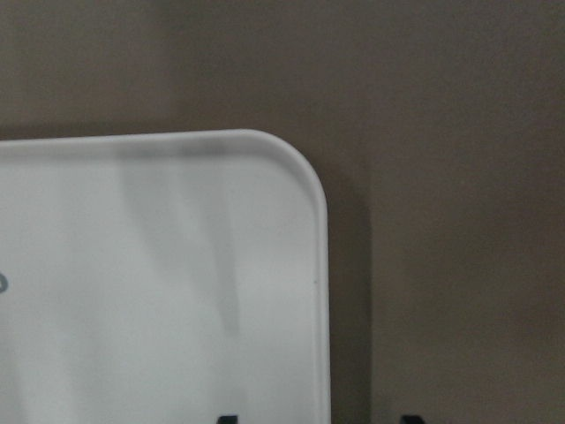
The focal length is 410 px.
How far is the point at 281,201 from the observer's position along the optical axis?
0.580 feet

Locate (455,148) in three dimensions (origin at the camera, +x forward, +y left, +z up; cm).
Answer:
(15.9, -6.7, 2.4)

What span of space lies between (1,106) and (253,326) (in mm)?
177

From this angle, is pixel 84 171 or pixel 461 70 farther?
pixel 84 171

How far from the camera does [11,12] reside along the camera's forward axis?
0.20 metres

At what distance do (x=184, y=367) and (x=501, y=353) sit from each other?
0.14 metres

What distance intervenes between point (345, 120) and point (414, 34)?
41mm

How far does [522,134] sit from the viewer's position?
15.1 centimetres

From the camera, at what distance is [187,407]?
7.93 inches

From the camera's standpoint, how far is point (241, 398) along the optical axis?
195mm

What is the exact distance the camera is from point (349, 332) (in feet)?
0.60

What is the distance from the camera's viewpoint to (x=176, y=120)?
0.620 feet

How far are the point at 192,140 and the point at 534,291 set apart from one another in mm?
152

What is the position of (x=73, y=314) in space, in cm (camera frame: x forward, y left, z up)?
(20.9, 10.7, -5.3)

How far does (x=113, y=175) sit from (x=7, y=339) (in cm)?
11.3

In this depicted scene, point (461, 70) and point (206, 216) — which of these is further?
point (206, 216)

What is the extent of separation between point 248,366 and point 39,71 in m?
0.18

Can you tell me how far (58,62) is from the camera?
0.660 ft

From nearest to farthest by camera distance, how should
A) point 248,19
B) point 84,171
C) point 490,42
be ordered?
point 490,42 → point 248,19 → point 84,171

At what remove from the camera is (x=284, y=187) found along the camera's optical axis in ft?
0.57

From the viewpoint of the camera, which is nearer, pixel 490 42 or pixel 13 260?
pixel 490 42

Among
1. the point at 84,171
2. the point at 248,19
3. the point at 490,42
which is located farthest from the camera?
the point at 84,171

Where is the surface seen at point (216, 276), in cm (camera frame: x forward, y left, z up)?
(18.9, 3.1, -3.1)
